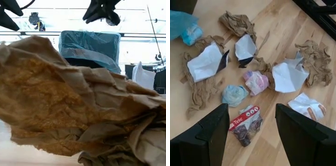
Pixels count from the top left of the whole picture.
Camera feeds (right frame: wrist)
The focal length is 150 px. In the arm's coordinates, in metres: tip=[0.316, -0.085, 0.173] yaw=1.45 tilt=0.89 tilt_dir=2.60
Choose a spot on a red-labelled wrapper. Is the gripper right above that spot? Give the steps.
Red-labelled wrapper: at (244, 124)
Where the gripper would land: (198, 135)
Gap right in the picture: about 0.082 m
Gap up in the picture: about 0.023 m
Picture right, in the arm's axes = (cos(yaw), sin(yaw)) = (cos(1.45), sin(1.45)) = (0.121, 0.993)
Picture up, in the arm's axes = (-sin(yaw), cos(yaw)) = (-0.993, 0.121)
Move = gap right * picture right + gap up * picture up = 0.082 * (0.121, 0.993) + 0.023 * (-0.993, 0.121) = (-0.013, 0.084) m
Target = tip + move = (0.316, -0.085) + (-0.013, 0.084) = (0.303, -0.001) m
Distance to move = sqrt((-0.013)^2 + 0.084^2) = 0.085 m
Lined up (within 0.02 m)? 0.085 >= 0.02, so no
